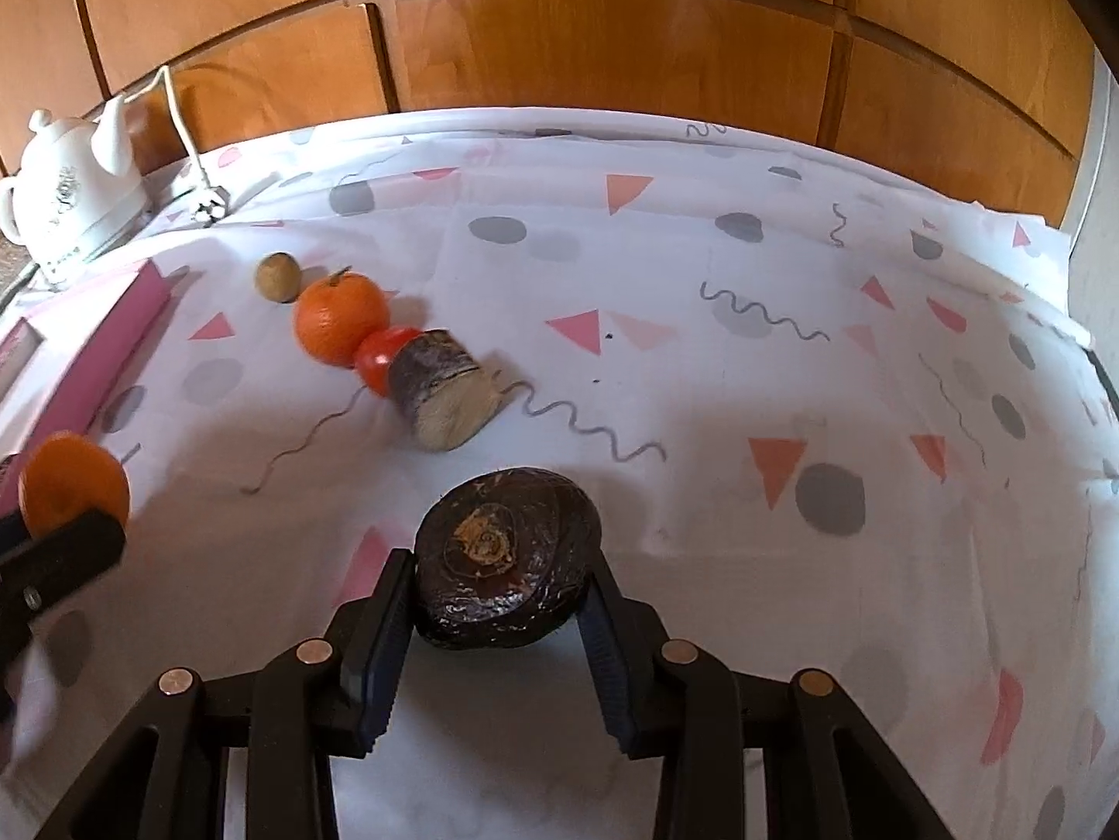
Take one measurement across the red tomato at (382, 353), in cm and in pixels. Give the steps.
True size ≈ 2.4 cm
Endpoints: (366, 385), (396, 327)
Apparent size = √((396 - 366)² + (385 - 327)²) = 65 px
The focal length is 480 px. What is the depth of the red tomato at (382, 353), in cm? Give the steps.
Distance = focal length · true size / apparent size = 480 · 2.4 / 65 = 17.7 cm
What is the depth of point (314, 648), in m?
0.076
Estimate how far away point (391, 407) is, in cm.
17.3
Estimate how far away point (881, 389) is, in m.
0.161
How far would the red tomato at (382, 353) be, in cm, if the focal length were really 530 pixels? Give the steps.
Distance = focal length · true size / apparent size = 530 · 2.4 / 65 = 19.6 cm
